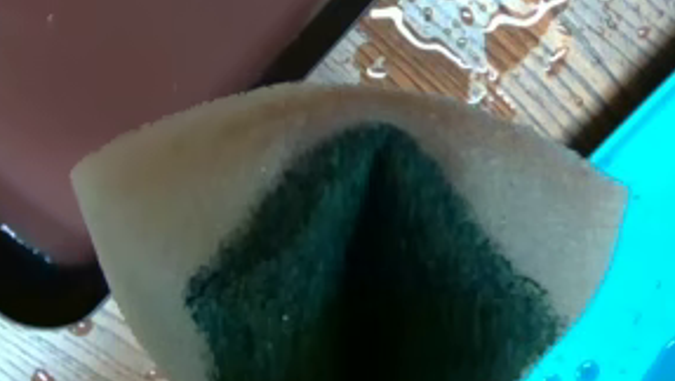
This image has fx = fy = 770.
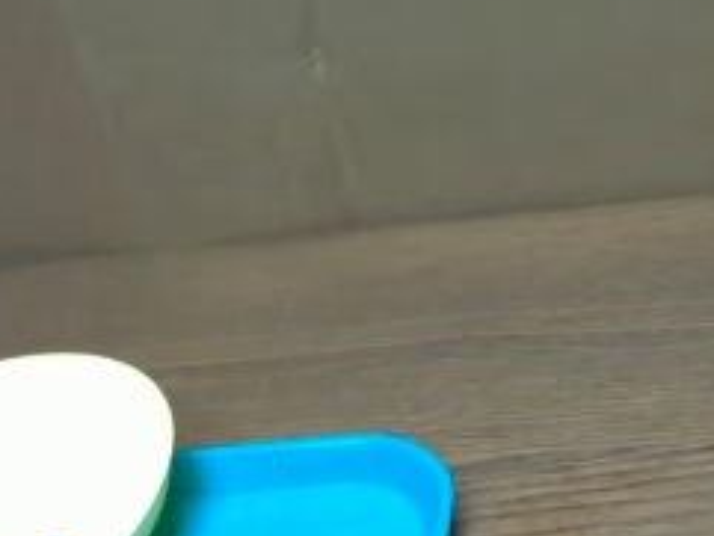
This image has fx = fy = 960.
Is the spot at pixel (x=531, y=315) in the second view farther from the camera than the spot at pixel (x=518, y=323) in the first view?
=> yep
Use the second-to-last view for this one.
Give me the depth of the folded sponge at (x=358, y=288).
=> 63 millimeters
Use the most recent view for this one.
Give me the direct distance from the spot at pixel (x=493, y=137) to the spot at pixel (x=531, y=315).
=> 145 millimeters
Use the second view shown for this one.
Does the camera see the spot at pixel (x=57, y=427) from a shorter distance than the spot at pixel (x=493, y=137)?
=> yep
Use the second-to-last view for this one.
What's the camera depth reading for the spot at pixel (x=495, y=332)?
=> 63 millimeters
